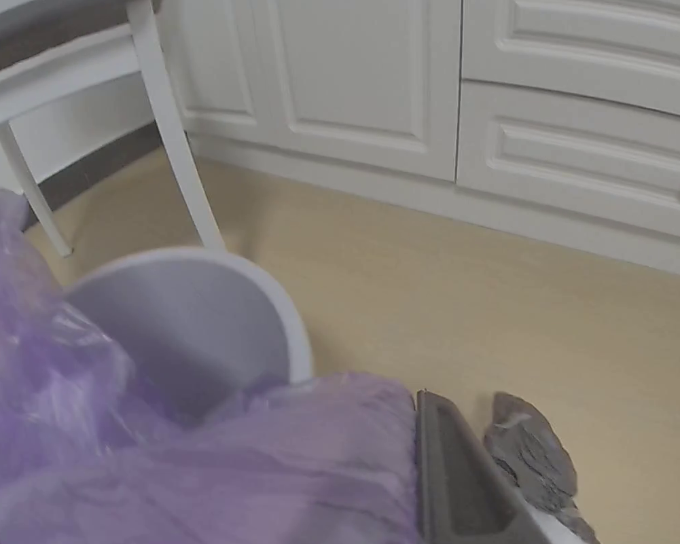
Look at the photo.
Prompt: How far does the camera sit from point <547, 70>, in centimetres? Number only.
Response: 35

Prompt: So is point <512, 329> further from the camera than 32 cm, would you say?
Response: Yep.

Prompt: Estimate how far from the lens point <547, 329> is. Use centimetres. Number only.
Response: 42

Prompt: depth of point <567, 272>
Use centimetres. Number only.
Response: 48

